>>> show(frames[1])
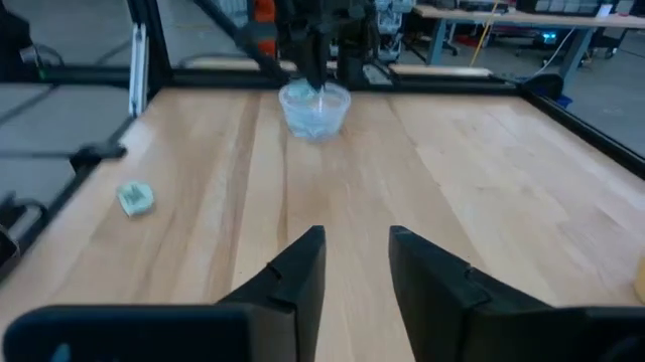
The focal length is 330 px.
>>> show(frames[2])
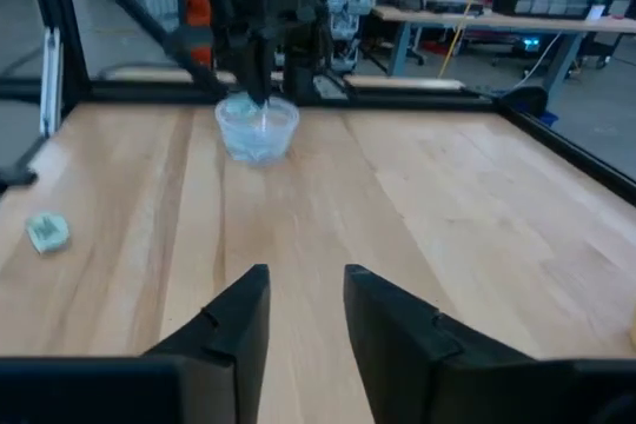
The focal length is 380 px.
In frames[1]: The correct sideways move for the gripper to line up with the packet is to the left.
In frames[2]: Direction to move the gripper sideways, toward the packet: left.
